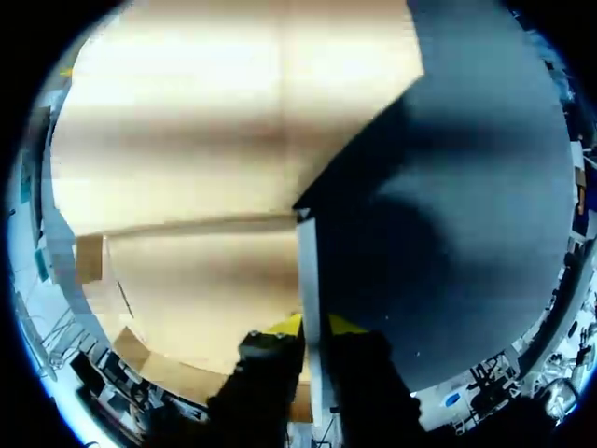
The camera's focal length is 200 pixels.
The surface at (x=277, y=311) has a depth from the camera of 10.6 cm.
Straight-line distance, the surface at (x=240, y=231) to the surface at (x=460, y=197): 12.7 cm.
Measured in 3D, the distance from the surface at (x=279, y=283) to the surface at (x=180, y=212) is 7.1 cm.
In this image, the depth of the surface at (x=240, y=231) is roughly 9.3 cm.
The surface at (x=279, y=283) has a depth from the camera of 10.1 cm.
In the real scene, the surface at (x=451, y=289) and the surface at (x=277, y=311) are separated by 11.9 cm, point to point.
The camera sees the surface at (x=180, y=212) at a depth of 9.4 cm.
